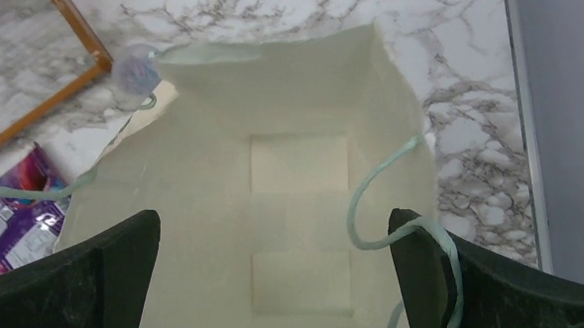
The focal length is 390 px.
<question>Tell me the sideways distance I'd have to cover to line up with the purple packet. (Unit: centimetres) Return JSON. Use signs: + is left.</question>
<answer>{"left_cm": 28.6}</answer>
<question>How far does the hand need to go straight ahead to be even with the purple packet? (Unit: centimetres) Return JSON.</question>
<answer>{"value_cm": 13.4}</answer>
